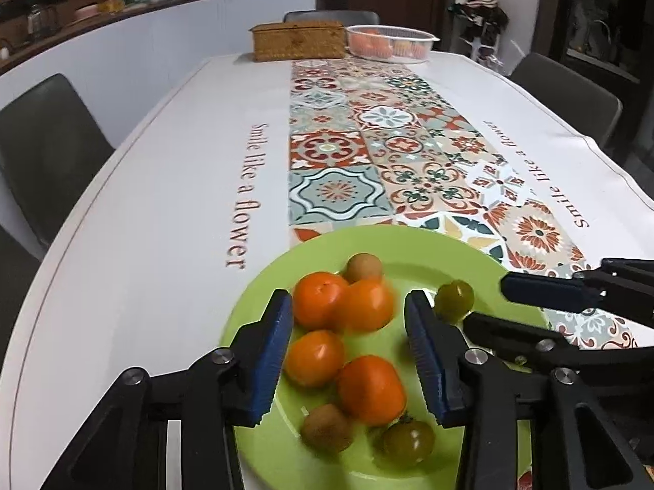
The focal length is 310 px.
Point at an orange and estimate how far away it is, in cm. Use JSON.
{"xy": [365, 304], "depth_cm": 16.2}
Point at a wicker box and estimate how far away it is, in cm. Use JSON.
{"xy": [297, 41], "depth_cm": 74.1}
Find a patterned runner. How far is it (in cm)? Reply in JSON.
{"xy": [378, 158], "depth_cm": 38.0}
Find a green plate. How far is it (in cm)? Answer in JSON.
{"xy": [485, 275], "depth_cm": 22.4}
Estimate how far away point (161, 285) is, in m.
0.226
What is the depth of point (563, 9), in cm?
120.7
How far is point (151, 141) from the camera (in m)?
0.420
